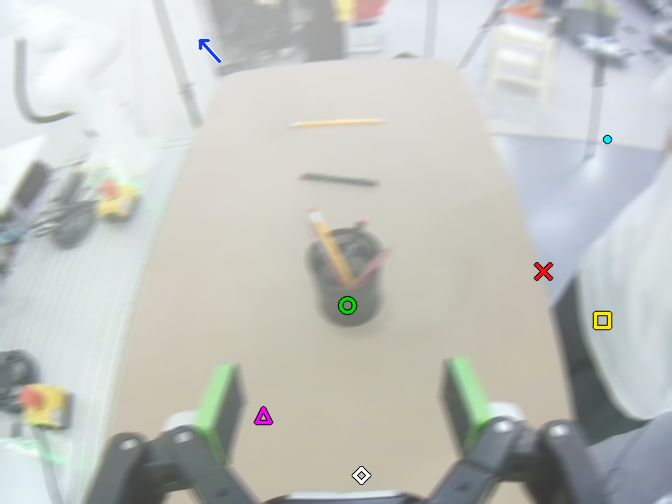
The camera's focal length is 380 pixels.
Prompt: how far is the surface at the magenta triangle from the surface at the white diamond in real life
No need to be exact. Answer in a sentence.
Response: The surface at the white diamond and the surface at the magenta triangle are 14 cm apart.

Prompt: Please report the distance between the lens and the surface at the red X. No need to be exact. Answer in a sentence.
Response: The surface at the red X is at a depth of 157 cm.

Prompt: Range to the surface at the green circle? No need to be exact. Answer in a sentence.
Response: The surface at the green circle appears at a camera distance of 43 cm.

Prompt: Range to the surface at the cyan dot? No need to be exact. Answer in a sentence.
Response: From the look of it, the surface at the cyan dot is 207 cm from the camera.

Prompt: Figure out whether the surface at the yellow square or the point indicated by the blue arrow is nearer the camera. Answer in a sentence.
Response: Between the surface at the yellow square and the point indicated by the blue arrow, the nearer to the camera turns out to be the surface at the yellow square.

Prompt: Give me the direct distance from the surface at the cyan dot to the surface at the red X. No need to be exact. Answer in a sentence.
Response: The real-world distance between the surface at the cyan dot and the surface at the red X is approximately 139 cm.

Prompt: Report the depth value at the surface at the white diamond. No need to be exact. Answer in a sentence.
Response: The camera is separated from the surface at the white diamond by 38 cm.

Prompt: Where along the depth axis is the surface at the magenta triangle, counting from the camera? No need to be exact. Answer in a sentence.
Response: From where the picture was taken, the surface at the magenta triangle is about 43 cm away.

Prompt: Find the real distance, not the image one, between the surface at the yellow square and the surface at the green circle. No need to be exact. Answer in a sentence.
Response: The surface at the green circle lies at a distance from the surface at the yellow square of about 43 cm.

